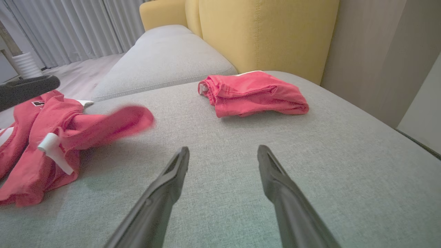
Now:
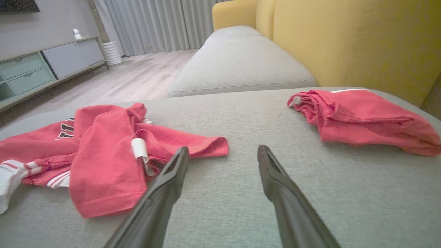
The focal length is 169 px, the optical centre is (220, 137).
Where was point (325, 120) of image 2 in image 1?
[216, 99]
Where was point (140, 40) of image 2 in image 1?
[61, 48]
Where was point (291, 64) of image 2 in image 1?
[214, 58]
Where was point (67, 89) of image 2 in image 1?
out of view
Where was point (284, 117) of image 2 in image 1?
[194, 104]
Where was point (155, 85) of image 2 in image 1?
[86, 96]
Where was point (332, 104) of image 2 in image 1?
[218, 85]
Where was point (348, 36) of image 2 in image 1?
[250, 27]
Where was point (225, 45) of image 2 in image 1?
[153, 45]
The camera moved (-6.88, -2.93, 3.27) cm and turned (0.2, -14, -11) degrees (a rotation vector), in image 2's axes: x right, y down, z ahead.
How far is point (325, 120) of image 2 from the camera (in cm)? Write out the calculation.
Same point in image 1: (216, 99)
Lens distortion: small
With the camera's turn undone = (216, 99) rotated by (-0.2, 14, 11) degrees = (265, 102)
Shift in x = 265 − 325 = -60 px
Pixels from centre = 265 − 220 = 45 px
Depth = (focal length × move right − pixels from centre × move ahead) ÷ shift = (169 × (-6.88) − 45 × 3.27) ÷ (-60) = (-1162.72 − 147.15) ÷ (-60) = -1309.87 ÷ (-60) = 21.8 cm
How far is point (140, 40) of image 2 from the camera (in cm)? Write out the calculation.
Same point in image 1: (61, 48)
Lens distortion: too large to triangulate
Depth by eye ≈ 346.6 cm
